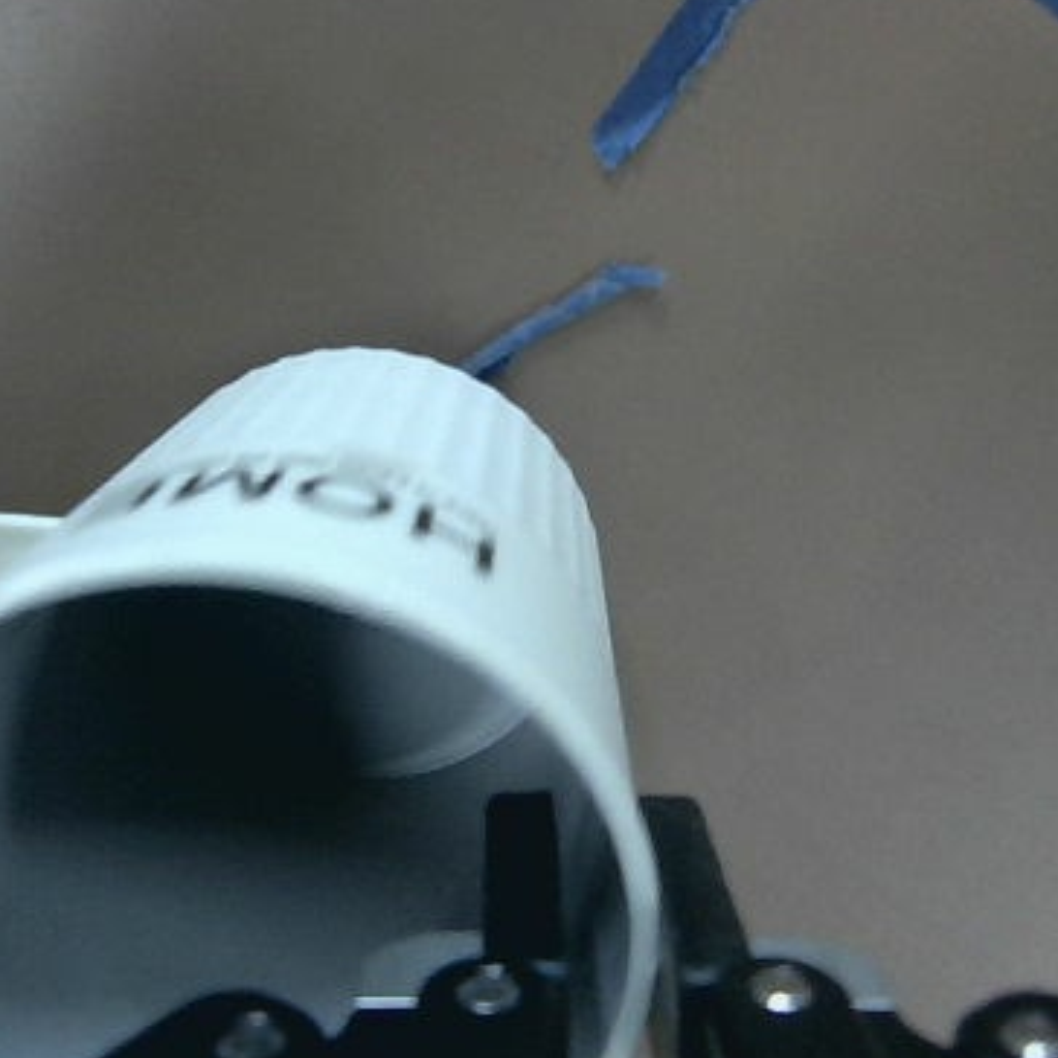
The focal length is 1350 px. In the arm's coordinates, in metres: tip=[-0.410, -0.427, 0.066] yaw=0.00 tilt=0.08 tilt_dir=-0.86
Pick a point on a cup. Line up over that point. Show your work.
Cup: at (138, 754)
Where the gripper would land: (557, 752)
Gap right in the image ≈ -0.061 m
Gap up in the image ≈ 0.001 m
Image right, in the arm's axes = (cos(yaw), sin(yaw)) = (cos(0.00), sin(0.00)) = (1.000, 0.000)
Image up, in the arm's axes = (-sin(yaw), cos(yaw)) = (0.000, 1.000)
Move = gap right × image right + gap up × image up = -0.061 × (1.000, 0.000) + 0.001 × (0.000, 1.000) = (-0.061, 0.001) m
Goal = tip + move = (-0.410, -0.427) + (-0.061, 0.001) = (-0.471, -0.426) m
Distance to move = √((-0.061)² + 0.001²) = 0.061 m
Lined up to begin with (within 0.02 m)? 0.061 ≥ 0.02, so no
